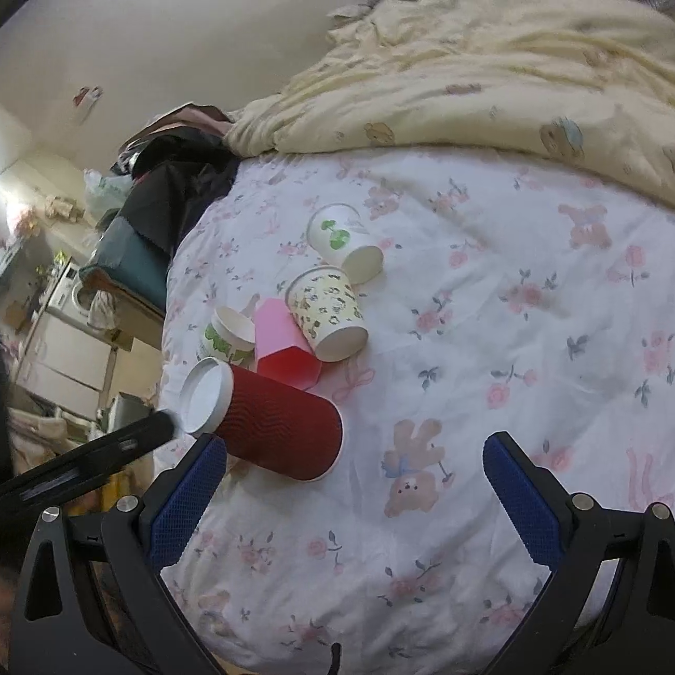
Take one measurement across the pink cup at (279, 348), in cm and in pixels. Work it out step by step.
Real size ≈ 5.0 cm
Endpoints: (257, 362), (303, 334)
Apparent size = √((303 - 257)² + (362 - 334)²) = 54 px
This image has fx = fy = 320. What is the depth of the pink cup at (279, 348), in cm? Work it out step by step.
Depth = focal length · real size / apparent size = 320 · 5.0 / 54 = 29.6 cm
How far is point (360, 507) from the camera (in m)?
0.235
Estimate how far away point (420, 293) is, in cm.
30.7
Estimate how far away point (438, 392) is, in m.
0.252
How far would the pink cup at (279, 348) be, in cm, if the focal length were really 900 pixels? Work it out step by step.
Depth = focal length · real size / apparent size = 900 · 5.0 / 54 = 83.3 cm
